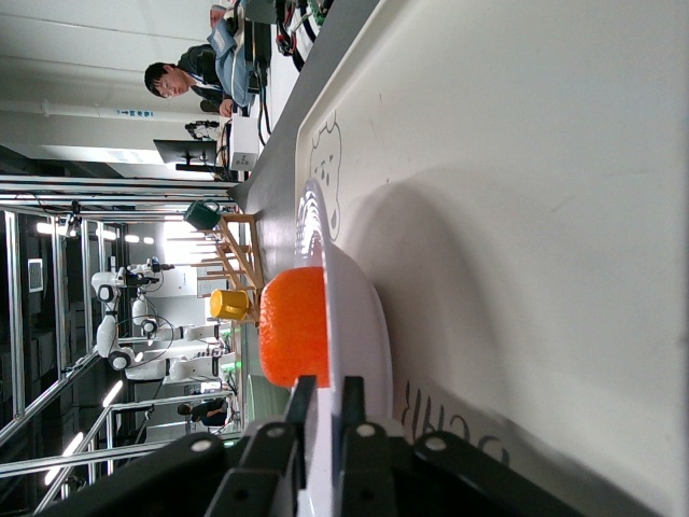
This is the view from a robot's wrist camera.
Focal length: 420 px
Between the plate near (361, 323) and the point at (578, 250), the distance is 90 mm.
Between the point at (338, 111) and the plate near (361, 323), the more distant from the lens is the point at (338, 111).
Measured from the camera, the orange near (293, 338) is 195 mm away.
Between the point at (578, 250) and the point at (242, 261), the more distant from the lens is the point at (242, 261).
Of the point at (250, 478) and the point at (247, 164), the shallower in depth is the point at (250, 478).
